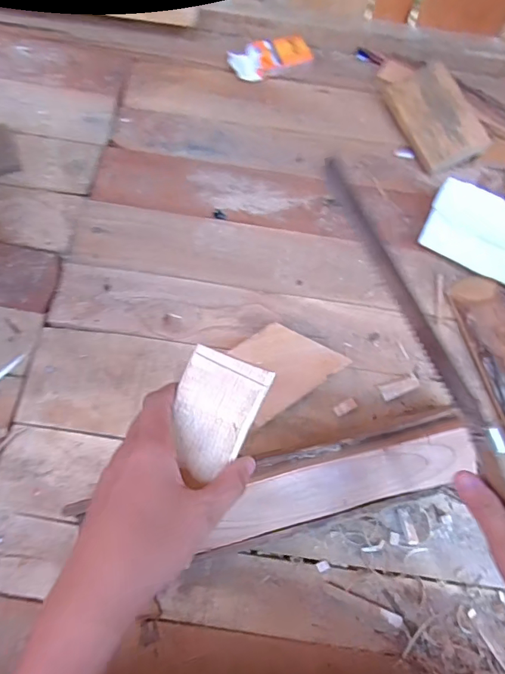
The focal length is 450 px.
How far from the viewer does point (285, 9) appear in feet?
2.304

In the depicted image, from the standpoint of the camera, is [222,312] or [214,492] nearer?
[214,492]

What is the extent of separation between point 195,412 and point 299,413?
236 millimetres

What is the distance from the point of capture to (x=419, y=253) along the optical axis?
591mm

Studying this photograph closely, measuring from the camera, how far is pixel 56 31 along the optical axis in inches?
26.98

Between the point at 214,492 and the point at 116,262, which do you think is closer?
the point at 214,492

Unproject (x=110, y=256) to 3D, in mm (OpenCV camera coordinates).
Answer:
(-186, -105, 581)

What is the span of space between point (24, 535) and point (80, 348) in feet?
0.683

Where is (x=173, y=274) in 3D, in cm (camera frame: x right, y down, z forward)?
(-10.3, -8.1, 58.1)

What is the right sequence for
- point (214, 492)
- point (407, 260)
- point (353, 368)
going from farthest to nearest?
point (407, 260) → point (353, 368) → point (214, 492)

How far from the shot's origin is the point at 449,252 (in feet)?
1.902

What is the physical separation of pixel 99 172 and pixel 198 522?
1.719 feet

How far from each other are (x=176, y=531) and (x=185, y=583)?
0.824 feet

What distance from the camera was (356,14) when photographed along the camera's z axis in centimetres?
69.6

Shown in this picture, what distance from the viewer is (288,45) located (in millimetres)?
696

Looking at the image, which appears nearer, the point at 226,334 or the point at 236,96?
the point at 226,334

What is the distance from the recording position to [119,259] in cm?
58.1

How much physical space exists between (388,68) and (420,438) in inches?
22.38

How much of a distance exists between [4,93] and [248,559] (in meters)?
0.717

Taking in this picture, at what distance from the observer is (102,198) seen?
1.996 ft

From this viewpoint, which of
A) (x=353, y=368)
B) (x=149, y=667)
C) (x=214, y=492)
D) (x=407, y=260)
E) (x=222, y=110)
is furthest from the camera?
(x=222, y=110)

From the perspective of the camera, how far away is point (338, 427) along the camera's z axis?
51.7cm

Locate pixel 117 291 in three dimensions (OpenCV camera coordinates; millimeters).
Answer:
(-171, -57, 567)
